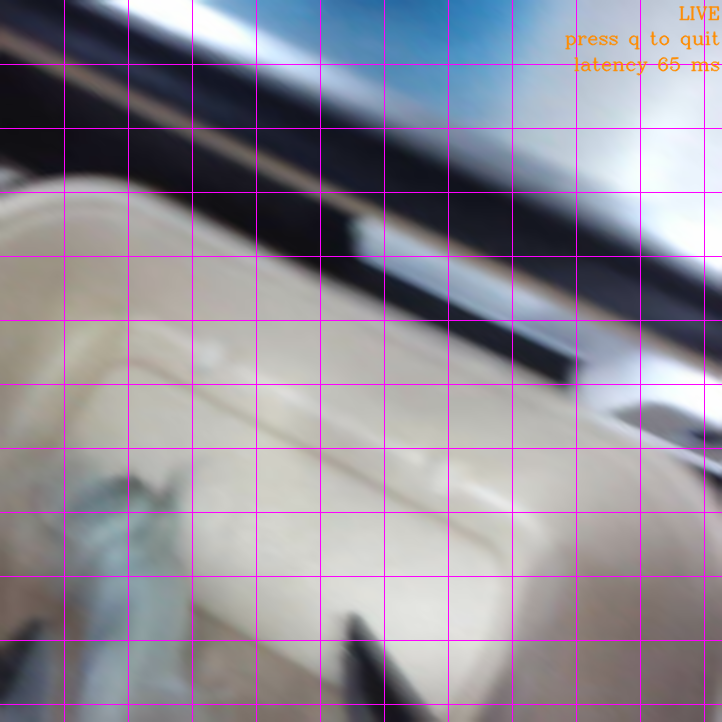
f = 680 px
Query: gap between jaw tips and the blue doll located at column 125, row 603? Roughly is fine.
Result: 4in.
